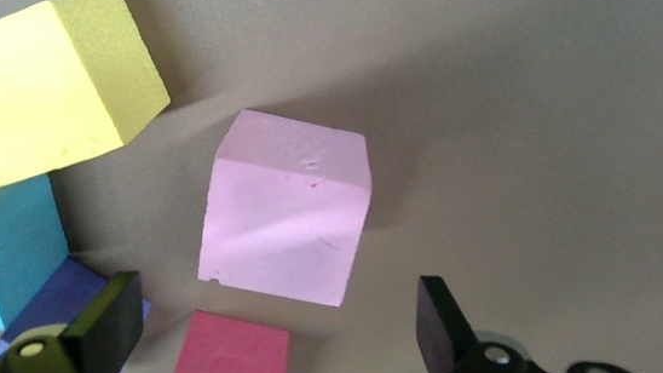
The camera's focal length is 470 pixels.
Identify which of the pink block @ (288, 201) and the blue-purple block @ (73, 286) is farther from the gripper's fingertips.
the blue-purple block
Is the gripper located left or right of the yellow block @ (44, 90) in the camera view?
right
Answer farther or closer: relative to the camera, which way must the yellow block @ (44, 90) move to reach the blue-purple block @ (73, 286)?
farther
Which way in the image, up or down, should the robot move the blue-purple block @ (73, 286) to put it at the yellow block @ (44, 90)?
up
